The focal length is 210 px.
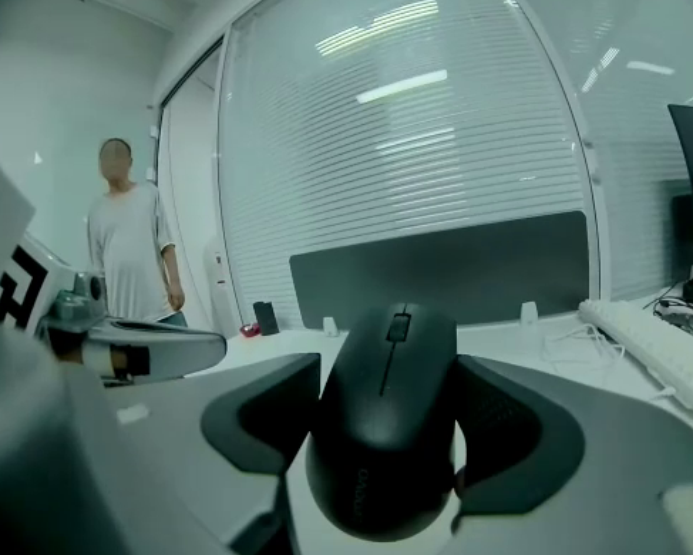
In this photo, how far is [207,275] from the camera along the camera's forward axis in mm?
2039

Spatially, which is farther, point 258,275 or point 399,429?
point 258,275

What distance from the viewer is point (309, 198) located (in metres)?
0.63

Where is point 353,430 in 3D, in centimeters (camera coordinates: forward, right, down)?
(8.5, 0.1, 6.6)

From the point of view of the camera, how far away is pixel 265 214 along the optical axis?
0.73 metres

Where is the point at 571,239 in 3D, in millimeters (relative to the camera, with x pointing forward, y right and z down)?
(306, 481, -70)

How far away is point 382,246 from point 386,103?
0.40 meters

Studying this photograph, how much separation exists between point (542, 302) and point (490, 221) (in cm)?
23.0

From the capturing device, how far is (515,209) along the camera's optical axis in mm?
380

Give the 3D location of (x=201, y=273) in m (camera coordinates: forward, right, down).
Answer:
(1.981, -1.415, -0.007)

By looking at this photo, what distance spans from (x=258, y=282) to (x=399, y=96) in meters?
0.78

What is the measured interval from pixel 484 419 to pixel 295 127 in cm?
80.6

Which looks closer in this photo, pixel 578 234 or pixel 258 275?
pixel 578 234

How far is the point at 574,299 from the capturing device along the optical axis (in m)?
0.33

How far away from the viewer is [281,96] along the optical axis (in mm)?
621

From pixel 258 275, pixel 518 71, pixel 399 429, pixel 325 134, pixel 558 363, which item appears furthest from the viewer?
pixel 258 275

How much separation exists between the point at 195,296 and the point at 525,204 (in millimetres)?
2418

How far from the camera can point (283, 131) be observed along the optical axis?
0.64 m

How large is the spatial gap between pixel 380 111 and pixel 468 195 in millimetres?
333

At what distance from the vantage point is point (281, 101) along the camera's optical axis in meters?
0.62

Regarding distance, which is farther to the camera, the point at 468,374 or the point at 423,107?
the point at 423,107

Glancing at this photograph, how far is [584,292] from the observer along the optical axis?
1.022 feet

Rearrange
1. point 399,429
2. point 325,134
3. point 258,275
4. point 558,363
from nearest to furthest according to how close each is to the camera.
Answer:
point 399,429
point 558,363
point 325,134
point 258,275
